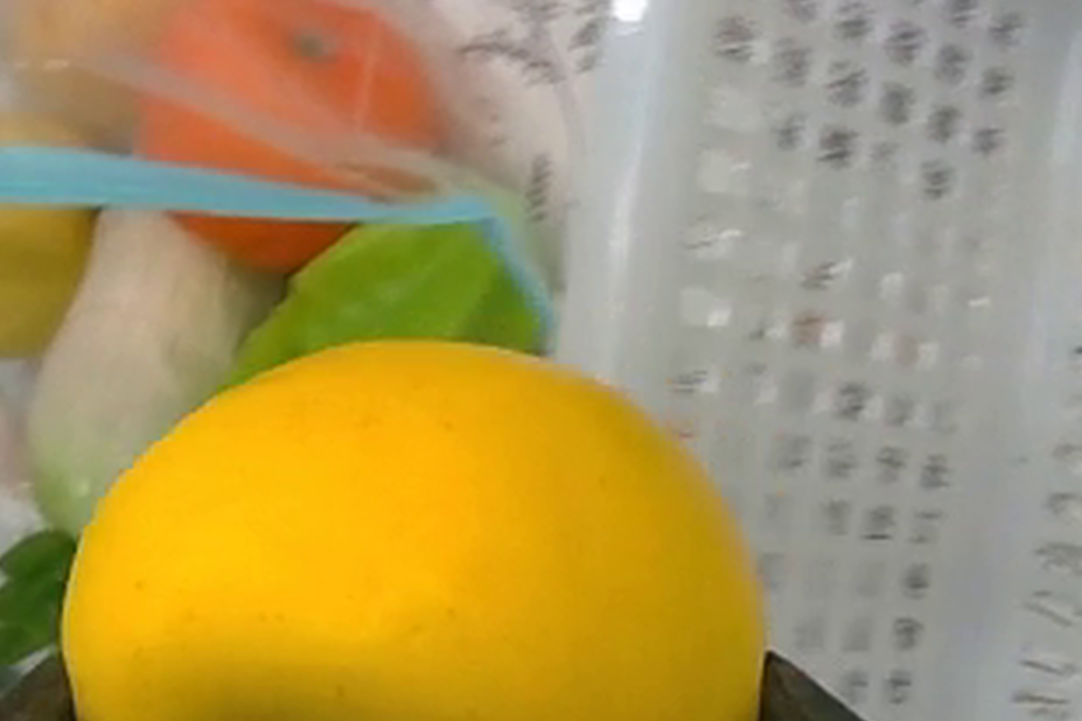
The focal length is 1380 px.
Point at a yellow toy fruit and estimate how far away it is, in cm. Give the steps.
Pixel: (414, 621)
Endpoints: (78, 717), (754, 717)
Span in pixels = 754 - 78 = 676 px
Real span ≈ 6.1 cm
Distance from the camera = focal length * real span / span in pixels = 1380 * 6.1 / 676 = 12.5 cm
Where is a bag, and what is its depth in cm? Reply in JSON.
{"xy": [134, 68], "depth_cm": 32.6}
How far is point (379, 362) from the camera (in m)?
0.134
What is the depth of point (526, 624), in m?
0.115
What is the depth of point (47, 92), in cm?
32.8
